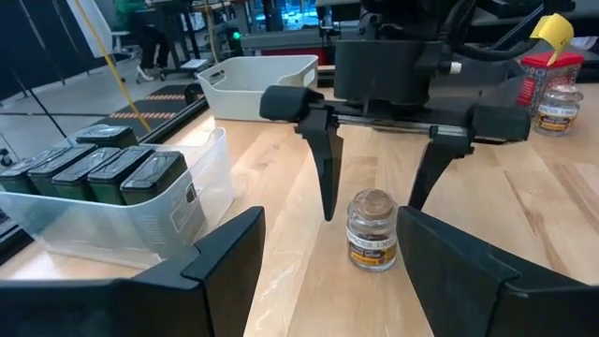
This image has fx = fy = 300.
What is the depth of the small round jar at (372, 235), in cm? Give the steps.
Actual size ≈ 6.6 cm
Opposite edges: (372, 189), (372, 271)
Size in pixels = 271 − 189 = 82 px
Depth = focal length × actual size ÷ size in pixels = 300 × 6.6 ÷ 82 = 24.1 cm
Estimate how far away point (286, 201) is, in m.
0.337
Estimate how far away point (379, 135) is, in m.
0.445
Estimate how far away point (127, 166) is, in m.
0.261
